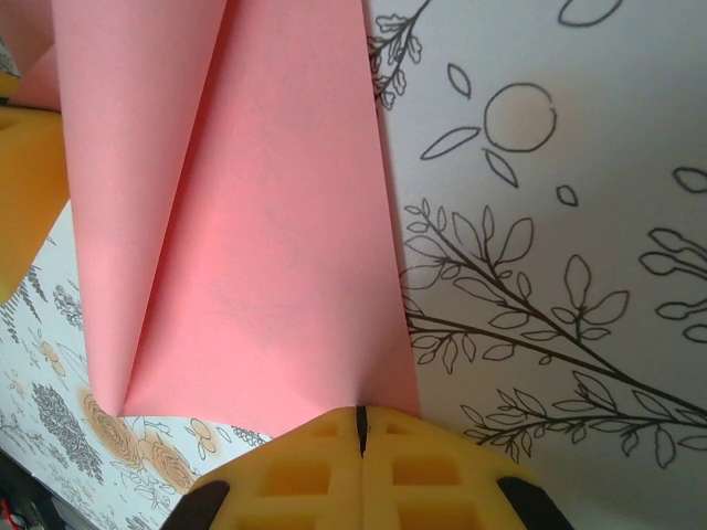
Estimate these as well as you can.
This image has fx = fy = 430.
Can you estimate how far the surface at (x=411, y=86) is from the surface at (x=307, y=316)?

4.9 centimetres

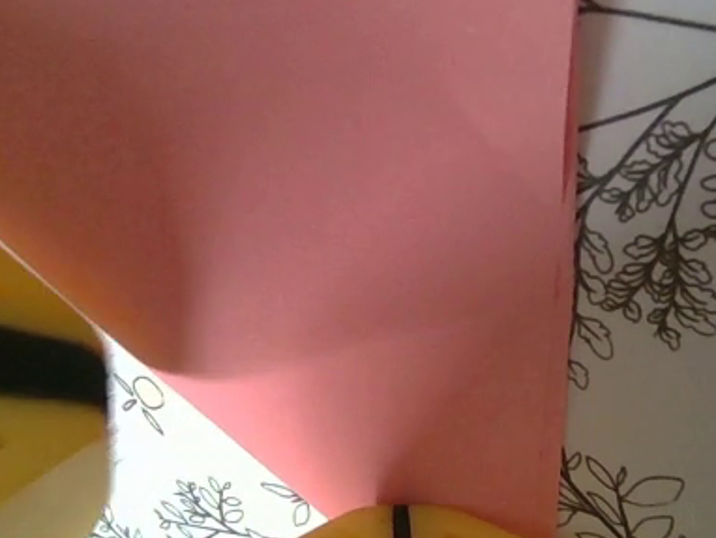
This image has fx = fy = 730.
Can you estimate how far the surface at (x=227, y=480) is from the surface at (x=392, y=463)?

3.2 centimetres

